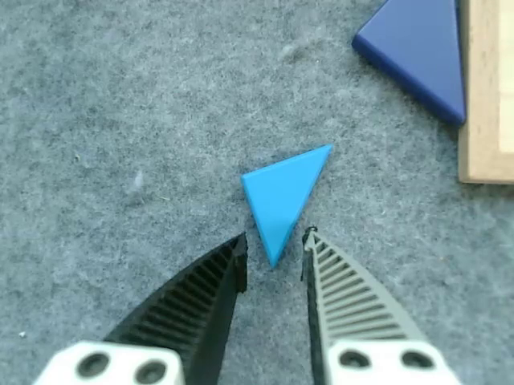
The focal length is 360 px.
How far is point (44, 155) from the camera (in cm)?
15.1
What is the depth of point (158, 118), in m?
0.145
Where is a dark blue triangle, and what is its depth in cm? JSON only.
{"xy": [422, 47], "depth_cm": 12.4}
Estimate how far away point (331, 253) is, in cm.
11.4
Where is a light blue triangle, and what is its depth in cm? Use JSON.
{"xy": [283, 196], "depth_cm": 12.7}
